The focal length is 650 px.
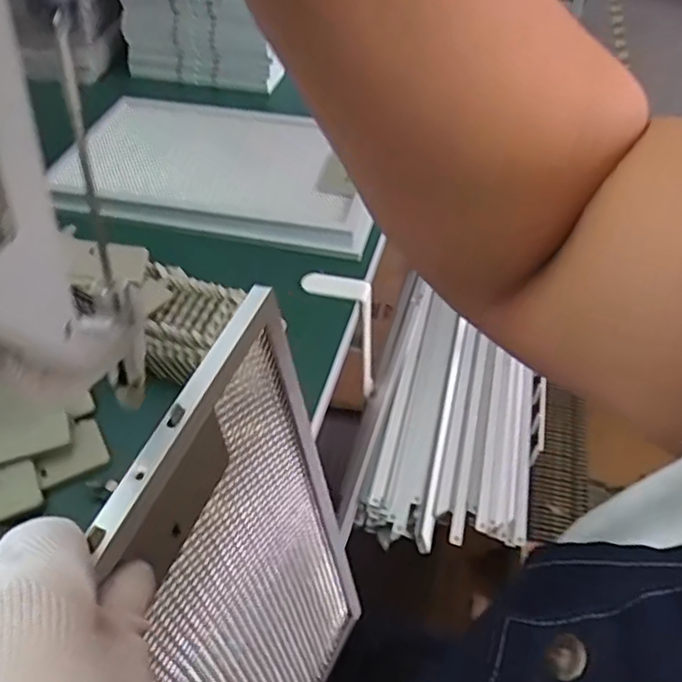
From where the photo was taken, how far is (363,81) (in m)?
0.205

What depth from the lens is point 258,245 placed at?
0.642 meters

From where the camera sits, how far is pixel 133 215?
2.139ft

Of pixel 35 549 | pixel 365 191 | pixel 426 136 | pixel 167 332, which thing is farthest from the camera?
pixel 167 332

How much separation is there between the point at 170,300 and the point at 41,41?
36.6cm

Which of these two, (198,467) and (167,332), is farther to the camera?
(167,332)

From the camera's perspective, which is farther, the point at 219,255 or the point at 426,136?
the point at 219,255

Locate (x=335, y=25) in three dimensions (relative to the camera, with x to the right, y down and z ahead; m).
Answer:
(-0.002, -0.093, 0.189)

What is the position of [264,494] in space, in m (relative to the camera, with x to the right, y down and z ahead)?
(-0.043, 0.086, 0.370)

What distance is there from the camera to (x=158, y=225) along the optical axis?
0.657m

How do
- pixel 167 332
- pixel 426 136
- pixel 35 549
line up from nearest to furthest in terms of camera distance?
1. pixel 35 549
2. pixel 426 136
3. pixel 167 332

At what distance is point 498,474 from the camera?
2.022 ft

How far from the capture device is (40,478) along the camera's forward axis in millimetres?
460

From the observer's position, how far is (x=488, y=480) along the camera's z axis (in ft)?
2.015

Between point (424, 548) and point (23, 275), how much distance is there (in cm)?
49.9

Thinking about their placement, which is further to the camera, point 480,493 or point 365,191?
point 480,493

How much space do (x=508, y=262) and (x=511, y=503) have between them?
0.422 meters

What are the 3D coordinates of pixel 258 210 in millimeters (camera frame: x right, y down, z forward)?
(-82, -131, 651)

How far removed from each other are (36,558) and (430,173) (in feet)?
0.570

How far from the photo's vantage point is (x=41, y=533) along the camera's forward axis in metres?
0.193

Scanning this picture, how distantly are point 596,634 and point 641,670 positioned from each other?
0.075 feet

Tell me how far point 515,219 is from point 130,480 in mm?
168

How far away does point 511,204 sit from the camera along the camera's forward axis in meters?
0.237
